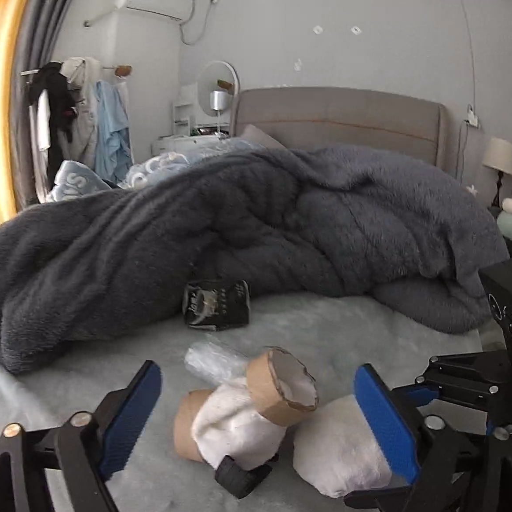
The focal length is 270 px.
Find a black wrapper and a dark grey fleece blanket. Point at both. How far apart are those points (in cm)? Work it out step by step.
Black wrapper: pixel (216, 304), depth ≈ 29.6 cm
Dark grey fleece blanket: pixel (214, 229), depth ≈ 34.7 cm
Offset in the image plane ≈ 9.6 cm
Depth offset = 34.7 − 29.6 = 5.1 cm
Distance = √(offset in the image plane² + depth offset²) = √(9.6² + 5.1²) = 10.9 cm
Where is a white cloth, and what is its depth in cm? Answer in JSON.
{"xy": [234, 429], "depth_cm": 13.2}
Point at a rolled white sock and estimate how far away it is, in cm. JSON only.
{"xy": [339, 458], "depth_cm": 12.9}
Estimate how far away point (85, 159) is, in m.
1.531
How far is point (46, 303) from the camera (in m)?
0.192
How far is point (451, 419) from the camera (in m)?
0.171
